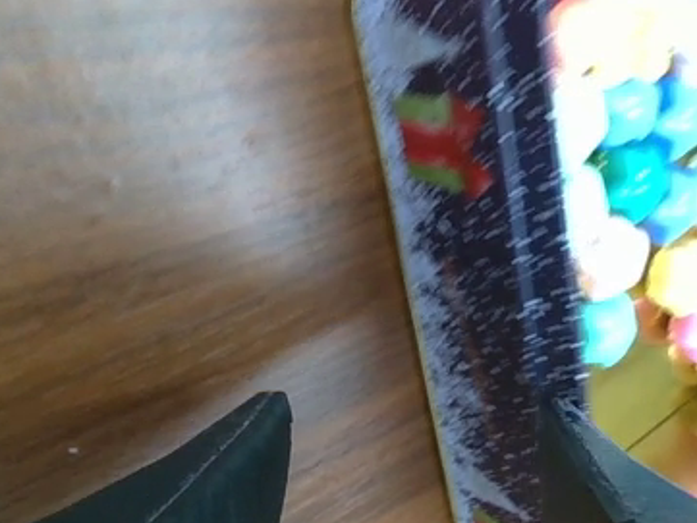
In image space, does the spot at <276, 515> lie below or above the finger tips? The spot at <276, 515> appears below the finger tips in the camera image.
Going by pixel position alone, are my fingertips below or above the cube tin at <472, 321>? In the photo, the fingertips are below the cube tin at <472, 321>.
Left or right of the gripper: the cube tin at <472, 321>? It's right for the cube tin at <472, 321>.
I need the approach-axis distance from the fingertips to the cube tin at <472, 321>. Still 2.5 cm.
